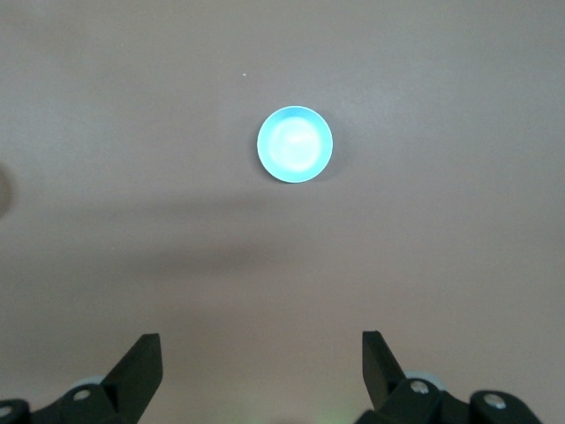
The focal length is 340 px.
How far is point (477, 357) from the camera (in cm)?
64.9
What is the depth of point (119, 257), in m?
0.62
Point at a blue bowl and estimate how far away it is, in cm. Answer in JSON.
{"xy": [295, 143], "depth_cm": 57.7}
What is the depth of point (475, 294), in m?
0.63
